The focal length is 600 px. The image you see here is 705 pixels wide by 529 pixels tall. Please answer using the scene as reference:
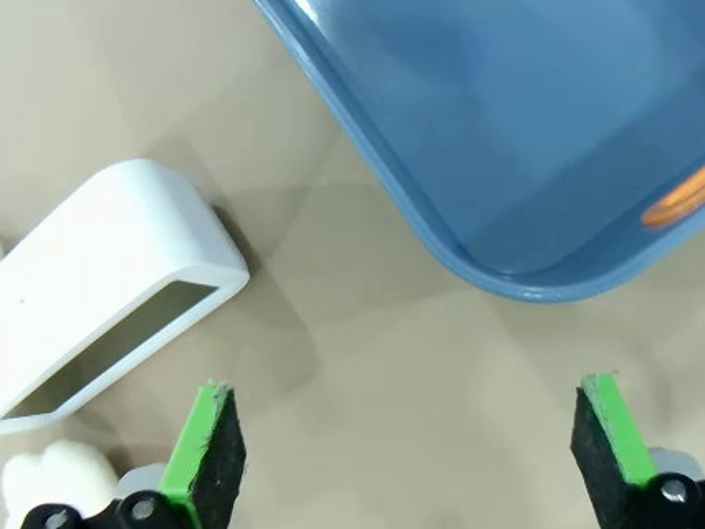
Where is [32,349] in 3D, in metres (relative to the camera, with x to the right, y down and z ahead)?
(-0.120, 0.033, 0.201)

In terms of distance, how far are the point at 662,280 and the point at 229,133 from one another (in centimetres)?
20.2

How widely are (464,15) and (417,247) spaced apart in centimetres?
10.6

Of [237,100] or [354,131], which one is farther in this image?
[237,100]

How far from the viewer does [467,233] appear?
241mm

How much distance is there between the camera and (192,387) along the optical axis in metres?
0.263

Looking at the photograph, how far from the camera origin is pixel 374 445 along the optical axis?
0.246m

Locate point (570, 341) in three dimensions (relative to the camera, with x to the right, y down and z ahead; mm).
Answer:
(88, 32, 233)

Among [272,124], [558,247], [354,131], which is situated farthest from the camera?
[272,124]

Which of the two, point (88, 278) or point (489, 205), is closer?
point (88, 278)

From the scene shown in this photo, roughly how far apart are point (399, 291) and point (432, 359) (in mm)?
31

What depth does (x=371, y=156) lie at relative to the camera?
0.517 feet

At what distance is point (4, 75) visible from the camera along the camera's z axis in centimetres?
30.1

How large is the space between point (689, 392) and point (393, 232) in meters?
0.144

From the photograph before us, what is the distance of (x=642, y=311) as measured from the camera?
0.747ft

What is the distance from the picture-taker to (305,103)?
26.1 cm

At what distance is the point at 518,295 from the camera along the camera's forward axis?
14.5 centimetres

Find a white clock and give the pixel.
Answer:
[98, 295]
